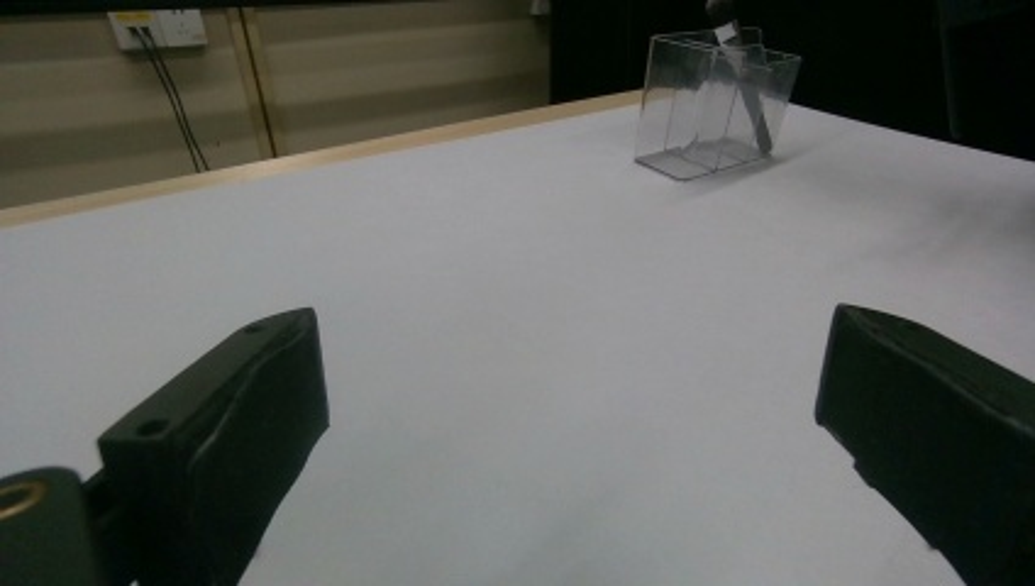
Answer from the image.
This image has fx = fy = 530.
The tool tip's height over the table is 9.7 cm.
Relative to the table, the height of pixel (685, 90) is 6.7 cm.
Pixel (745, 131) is 3.1 cm above the table.
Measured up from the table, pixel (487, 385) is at 0.0 cm.
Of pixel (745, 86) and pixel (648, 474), pixel (648, 474) is lower.
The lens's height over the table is 16.8 cm.
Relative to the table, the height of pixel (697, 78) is 7.7 cm.
